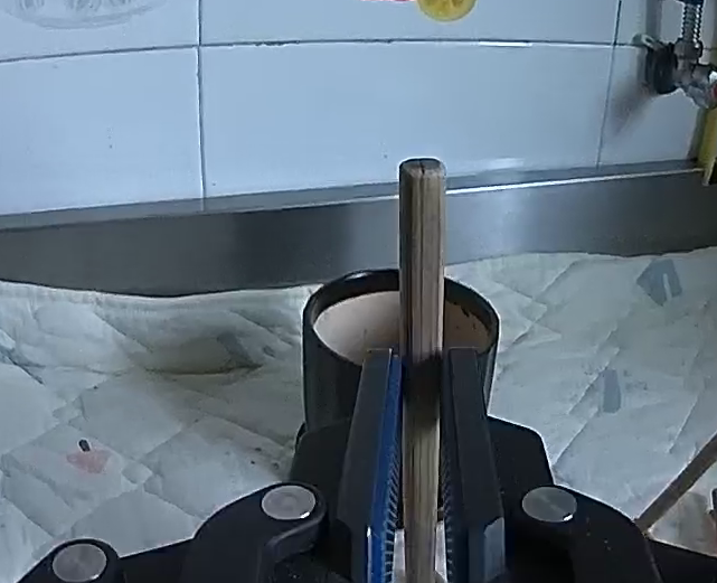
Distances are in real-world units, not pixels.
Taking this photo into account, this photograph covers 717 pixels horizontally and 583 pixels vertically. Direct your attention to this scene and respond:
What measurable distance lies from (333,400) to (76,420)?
0.634 ft

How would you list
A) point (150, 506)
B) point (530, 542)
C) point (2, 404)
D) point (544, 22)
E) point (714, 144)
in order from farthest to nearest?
point (714, 144)
point (544, 22)
point (2, 404)
point (150, 506)
point (530, 542)

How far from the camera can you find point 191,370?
0.478 metres

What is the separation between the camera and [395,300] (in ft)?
1.317

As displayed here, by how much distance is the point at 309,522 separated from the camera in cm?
8.1

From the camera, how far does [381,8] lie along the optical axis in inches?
17.32

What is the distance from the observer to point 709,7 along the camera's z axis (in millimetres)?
509

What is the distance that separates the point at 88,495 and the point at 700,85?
51.5 centimetres

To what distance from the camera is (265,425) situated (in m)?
0.435

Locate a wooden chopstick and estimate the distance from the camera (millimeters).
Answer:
(423, 262), 124 millimeters

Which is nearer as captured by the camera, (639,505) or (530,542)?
(530,542)

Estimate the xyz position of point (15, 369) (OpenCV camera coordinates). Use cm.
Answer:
(-24.2, 6.2, 44.3)

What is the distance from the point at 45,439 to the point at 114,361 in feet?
0.266

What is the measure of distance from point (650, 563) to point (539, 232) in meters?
0.489

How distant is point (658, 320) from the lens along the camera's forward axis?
533mm

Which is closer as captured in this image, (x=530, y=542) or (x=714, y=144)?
(x=530, y=542)

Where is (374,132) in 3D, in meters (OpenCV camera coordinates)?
(0.011, -0.114, 0.485)

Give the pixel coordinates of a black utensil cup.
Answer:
(386, 332)

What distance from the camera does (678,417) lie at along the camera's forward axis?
43.9cm
